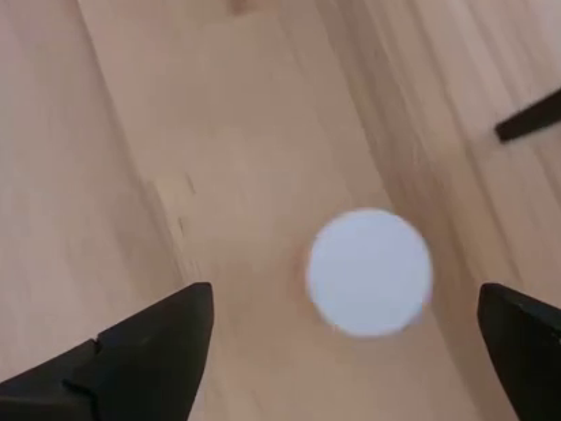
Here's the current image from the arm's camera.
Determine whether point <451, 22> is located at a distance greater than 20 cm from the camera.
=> Yes
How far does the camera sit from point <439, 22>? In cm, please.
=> 24.0 cm
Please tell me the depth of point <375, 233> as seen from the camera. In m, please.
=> 0.159 m
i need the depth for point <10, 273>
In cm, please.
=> 21.1 cm
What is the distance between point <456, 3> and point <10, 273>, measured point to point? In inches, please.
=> 10.5 in
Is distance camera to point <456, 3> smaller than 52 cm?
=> Yes
